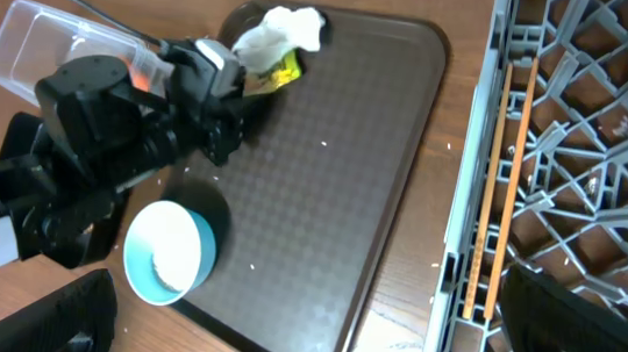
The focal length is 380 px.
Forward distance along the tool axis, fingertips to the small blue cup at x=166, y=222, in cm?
32.6
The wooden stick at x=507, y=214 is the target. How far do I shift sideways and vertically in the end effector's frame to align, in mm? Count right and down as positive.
[171, 108]
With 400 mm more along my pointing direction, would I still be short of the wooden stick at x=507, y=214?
no
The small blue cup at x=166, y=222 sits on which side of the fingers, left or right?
left
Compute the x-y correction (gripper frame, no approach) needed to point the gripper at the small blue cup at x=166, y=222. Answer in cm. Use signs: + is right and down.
[-18.4, 19.5]
